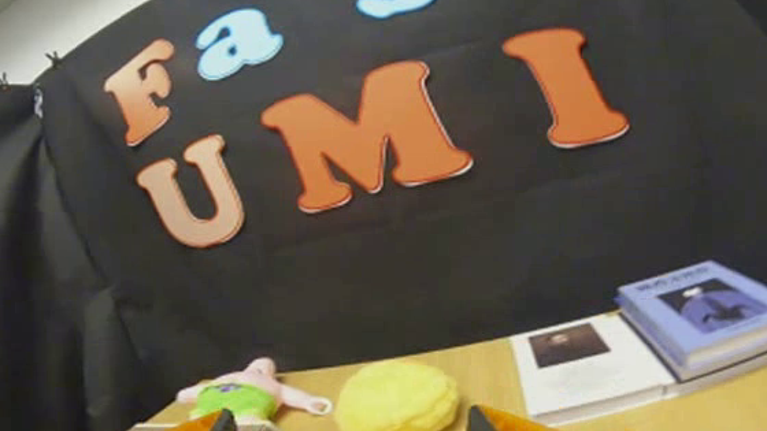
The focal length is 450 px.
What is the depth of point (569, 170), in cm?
73.8
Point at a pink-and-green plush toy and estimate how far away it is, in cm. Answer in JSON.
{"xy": [251, 393], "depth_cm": 64.7}
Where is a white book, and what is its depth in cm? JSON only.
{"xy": [592, 370], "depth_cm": 49.3}
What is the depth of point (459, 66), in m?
0.73
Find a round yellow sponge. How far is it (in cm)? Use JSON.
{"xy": [397, 400], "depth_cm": 48.3}
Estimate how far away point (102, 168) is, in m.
1.02
